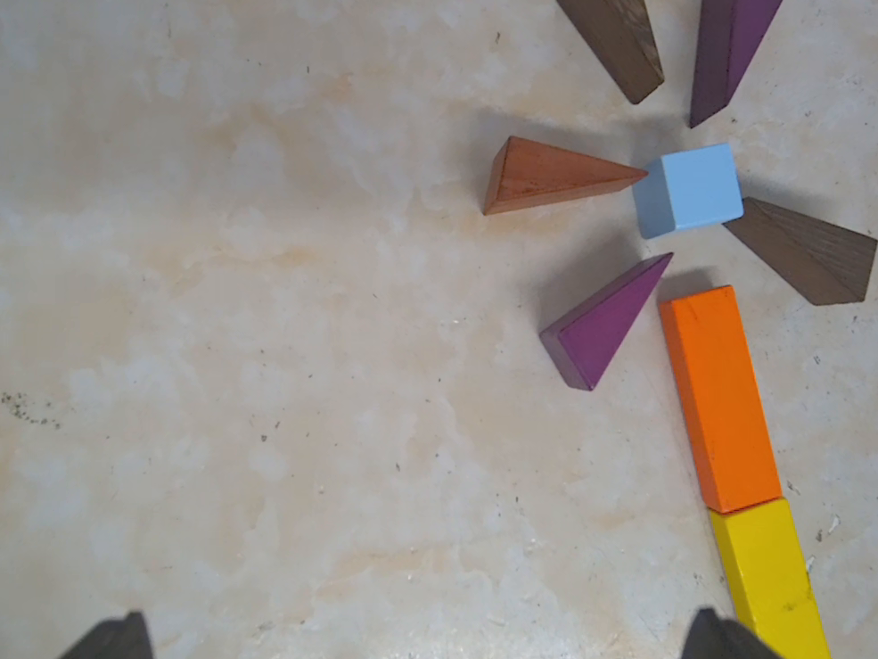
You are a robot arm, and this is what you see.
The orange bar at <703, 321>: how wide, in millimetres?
Best guess: 32mm.
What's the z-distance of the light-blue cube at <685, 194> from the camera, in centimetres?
24.2cm, roughly.
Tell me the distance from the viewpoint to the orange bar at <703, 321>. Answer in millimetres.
257mm or so.
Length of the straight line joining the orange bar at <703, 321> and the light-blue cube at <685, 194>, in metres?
I get 0.053m.
